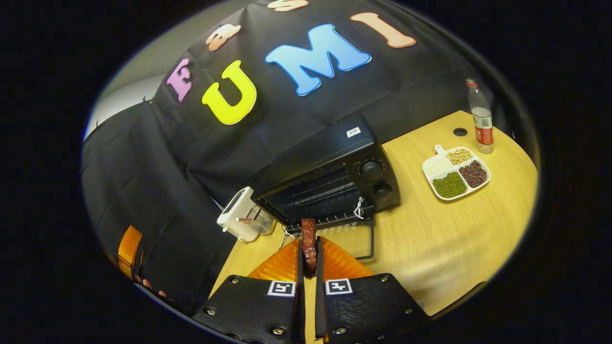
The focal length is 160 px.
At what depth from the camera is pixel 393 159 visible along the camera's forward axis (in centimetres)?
41.9

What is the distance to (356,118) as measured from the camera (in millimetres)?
350

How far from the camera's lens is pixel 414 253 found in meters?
0.181

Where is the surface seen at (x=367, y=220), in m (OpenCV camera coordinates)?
(0.129, 0.108, 0.296)

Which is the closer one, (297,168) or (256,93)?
(297,168)

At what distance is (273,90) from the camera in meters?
0.507

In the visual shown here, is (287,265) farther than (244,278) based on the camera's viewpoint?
Yes

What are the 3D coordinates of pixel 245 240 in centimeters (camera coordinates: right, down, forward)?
(-22.4, 27.4, 49.1)

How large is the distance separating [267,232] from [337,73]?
0.671 meters

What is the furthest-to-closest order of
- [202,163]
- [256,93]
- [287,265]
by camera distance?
[202,163], [256,93], [287,265]

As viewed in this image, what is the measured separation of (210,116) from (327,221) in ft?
2.487

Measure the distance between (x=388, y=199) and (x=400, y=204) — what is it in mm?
43

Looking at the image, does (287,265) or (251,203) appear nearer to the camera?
(287,265)

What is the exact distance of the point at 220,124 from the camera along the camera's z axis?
63.3cm

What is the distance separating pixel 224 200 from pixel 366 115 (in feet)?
3.285

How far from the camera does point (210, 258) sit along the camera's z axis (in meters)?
0.827

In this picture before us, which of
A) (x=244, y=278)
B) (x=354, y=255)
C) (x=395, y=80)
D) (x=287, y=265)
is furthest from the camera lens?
(x=395, y=80)

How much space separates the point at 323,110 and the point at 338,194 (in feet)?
1.155

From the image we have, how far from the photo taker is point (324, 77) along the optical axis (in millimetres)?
444

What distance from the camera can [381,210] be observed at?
30.8cm

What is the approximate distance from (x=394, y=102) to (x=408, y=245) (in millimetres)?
509

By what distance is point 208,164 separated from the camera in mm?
778

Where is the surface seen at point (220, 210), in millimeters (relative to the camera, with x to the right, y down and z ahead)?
(-657, 306, 1018)
